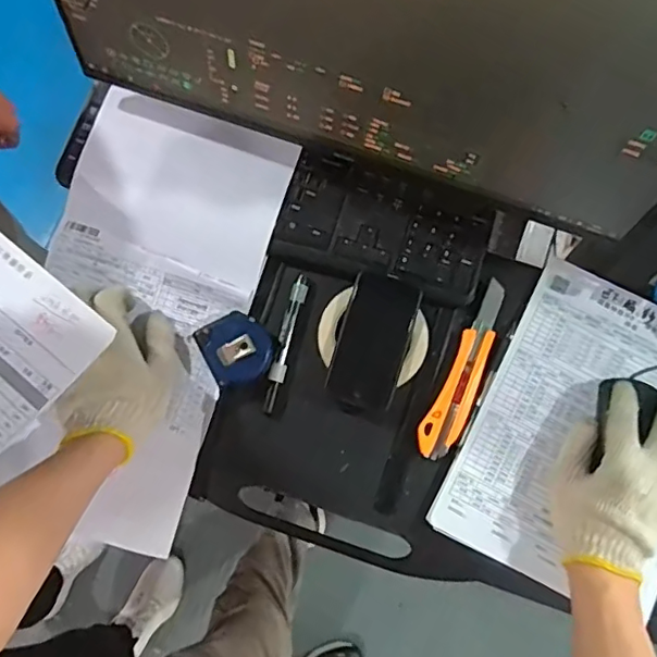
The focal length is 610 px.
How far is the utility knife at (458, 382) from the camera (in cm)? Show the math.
Opposite edges: (504, 289), (425, 458)
Physical span parallel to the image plane ≈ 18.5 cm
Span in the image = √((504 − 425)² + (458 − 289)²) = 187 px
Depth = focal length × physical span / span in the image = 610 × 18.5 / 187 = 60.3 cm
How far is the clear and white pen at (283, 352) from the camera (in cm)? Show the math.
Opposite edges: (303, 274), (266, 414)
Physical span parallel to the image plane ≈ 14.5 cm
Span in the image = √((303 − 266)² + (414 − 274)²) = 145 px
Depth = focal length × physical span / span in the image = 610 × 14.5 / 145 = 61.0 cm
